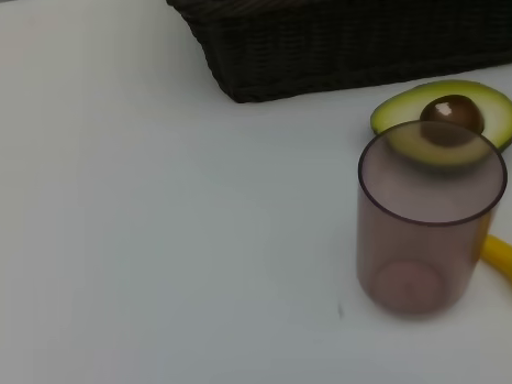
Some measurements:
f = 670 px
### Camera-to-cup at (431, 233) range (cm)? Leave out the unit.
30.2

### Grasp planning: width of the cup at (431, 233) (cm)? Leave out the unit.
6.5

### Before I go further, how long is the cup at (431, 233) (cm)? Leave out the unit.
10.4

